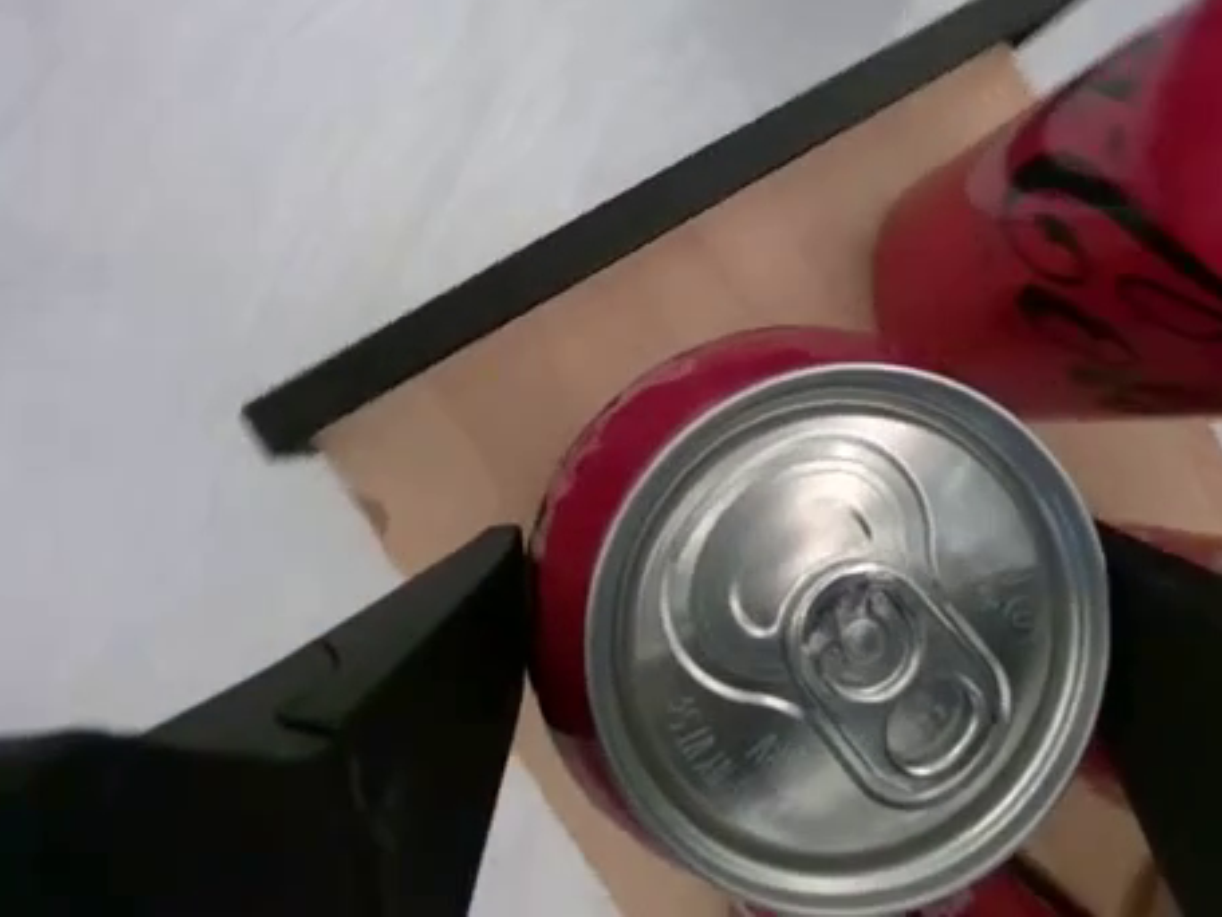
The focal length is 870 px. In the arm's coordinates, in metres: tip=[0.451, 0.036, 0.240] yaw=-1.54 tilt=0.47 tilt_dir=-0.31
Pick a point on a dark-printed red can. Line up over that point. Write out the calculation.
Dark-printed red can: at (1142, 223)
Spot straight below the gripper: (794, 581)
Offset right in the picture ≈ 0.052 m
Offset up in the picture ≈ 0.050 m
Picture right, in the arm's axes = (cos(yaw), sin(yaw)) = (cos(-1.54), sin(-1.54)) = (0.031, -1.000)
Picture up, in the arm's axes = (-sin(yaw), cos(yaw)) = (1.000, 0.031)
Move = offset right × picture right + offset up × picture up = 0.052 × (0.031, -1.000) + 0.050 × (1.000, 0.031) = (0.052, -0.050) m
New position = tip + move = (0.451, 0.036) + (0.052, -0.050) = (0.503, -0.014) m
Distance to move = √(0.052² + (-0.050)²) = 0.072 m
Already lined up (within 0.02 m)? 0.072 ≥ 0.02, so no
